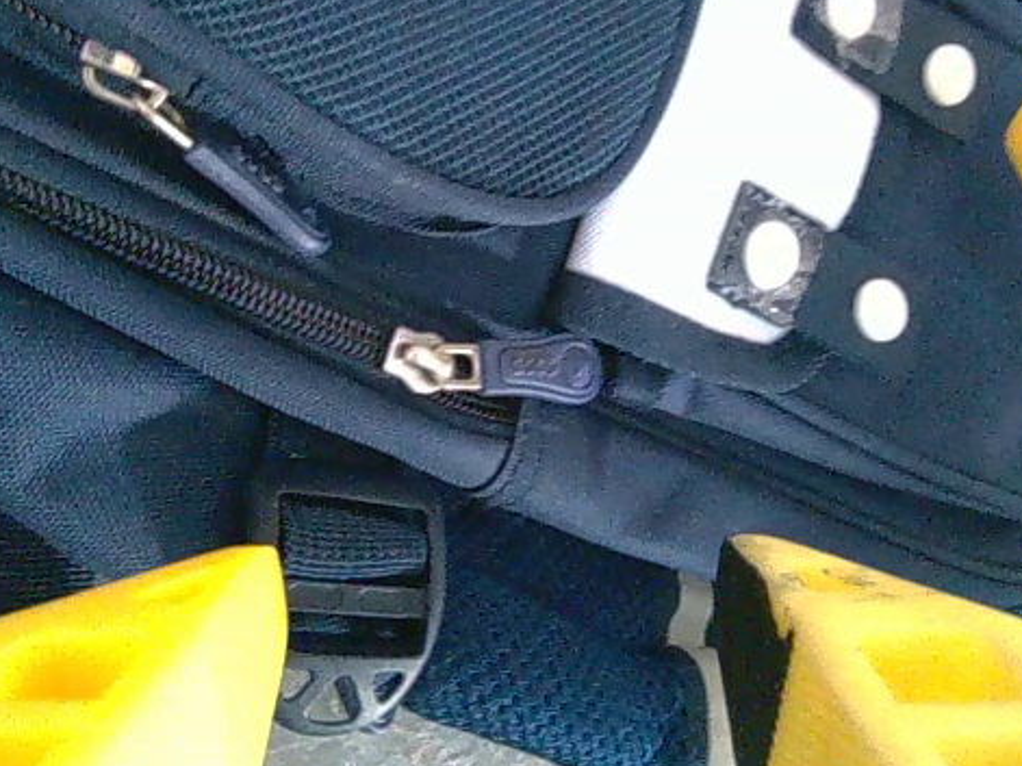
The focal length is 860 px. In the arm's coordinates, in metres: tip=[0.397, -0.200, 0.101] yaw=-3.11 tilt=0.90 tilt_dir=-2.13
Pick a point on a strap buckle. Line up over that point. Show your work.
Strap buckle: at (335, 617)
Spot straight below the gripper: (317, 559)
Error right in the image ≈ 0.004 m
Error up in the image ≈ -0.008 m
Image right, in the arm's axes = (cos(yaw), sin(yaw)) = (cos(-3.11), sin(-3.11)) = (-1.000, -0.032)
Image up, in the arm's axes = (-sin(yaw), cos(yaw)) = (0.032, -1.000)
Move = error right × image right + error up × image up = 0.004 × (-1.000, -0.032) + (-0.008) × (0.032, -1.000) = (-0.004, 0.008) m
Goal = tip + move = (0.397, -0.200) + (-0.004, 0.008) = (0.393, -0.192) m
Distance to move = √((-0.004)² + 0.008²) = 0.009 m
Lined up already (within 0.02 m)? 0.009 < 0.02, so yes
